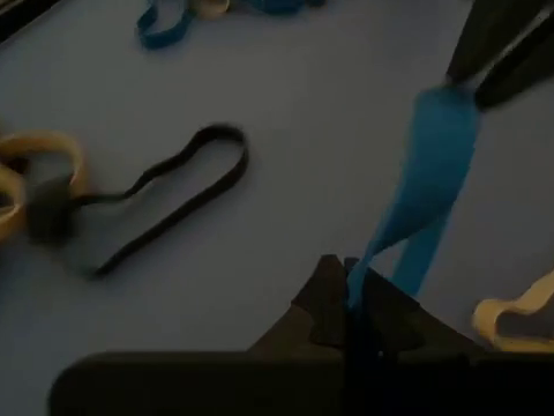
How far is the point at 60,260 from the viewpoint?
0.246 m

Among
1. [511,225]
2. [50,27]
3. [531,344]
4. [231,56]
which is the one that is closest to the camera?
[531,344]

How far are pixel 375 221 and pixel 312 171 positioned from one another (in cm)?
6.2

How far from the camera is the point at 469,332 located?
209mm

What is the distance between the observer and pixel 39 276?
0.785ft

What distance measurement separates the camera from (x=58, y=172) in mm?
285

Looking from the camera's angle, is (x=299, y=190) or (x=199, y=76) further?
(x=199, y=76)

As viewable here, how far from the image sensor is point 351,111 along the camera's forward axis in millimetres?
319

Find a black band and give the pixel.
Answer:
[172, 191]

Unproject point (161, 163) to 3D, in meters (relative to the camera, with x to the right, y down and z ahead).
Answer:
(-0.082, -0.032, 0.275)

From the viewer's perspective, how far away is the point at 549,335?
20.4cm

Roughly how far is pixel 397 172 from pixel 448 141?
0.677ft

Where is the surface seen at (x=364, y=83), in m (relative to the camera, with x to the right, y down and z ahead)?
(0.081, -0.115, 0.341)

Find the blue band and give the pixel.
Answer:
(358,277)

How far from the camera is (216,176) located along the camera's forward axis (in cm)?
28.2

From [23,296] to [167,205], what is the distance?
0.098 m

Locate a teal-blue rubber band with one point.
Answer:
(425, 186)

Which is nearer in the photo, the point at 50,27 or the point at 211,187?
the point at 211,187

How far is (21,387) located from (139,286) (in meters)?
0.073

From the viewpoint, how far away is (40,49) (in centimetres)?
37.7
